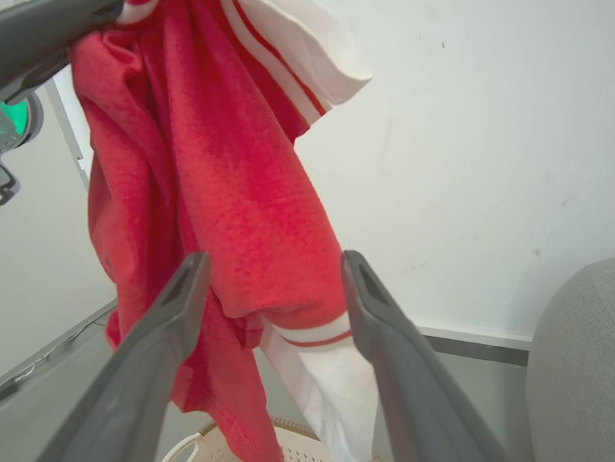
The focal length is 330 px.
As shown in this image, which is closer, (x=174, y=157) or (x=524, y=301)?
(x=174, y=157)

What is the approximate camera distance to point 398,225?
638mm

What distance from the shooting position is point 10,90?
0.12 m

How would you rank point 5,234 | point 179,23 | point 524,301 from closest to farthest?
point 179,23
point 524,301
point 5,234

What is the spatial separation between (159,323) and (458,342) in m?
0.71

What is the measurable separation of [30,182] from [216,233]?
0.92 meters

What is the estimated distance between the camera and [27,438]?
63.2cm

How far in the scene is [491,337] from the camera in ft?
2.09

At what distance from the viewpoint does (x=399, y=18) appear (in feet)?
1.68

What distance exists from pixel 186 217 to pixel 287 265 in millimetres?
55

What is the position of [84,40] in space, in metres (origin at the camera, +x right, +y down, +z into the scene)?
(-0.091, -0.078, 0.129)

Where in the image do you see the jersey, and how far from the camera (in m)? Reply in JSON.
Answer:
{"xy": [232, 187], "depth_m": 0.135}

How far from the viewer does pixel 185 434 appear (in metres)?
0.61

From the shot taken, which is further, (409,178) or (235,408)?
(409,178)

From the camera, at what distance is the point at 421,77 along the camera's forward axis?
53.1cm

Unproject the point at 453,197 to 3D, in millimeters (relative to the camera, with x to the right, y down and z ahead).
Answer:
(251, -57, 580)

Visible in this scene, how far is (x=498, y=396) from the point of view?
1.970 ft

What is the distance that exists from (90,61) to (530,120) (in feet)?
1.84
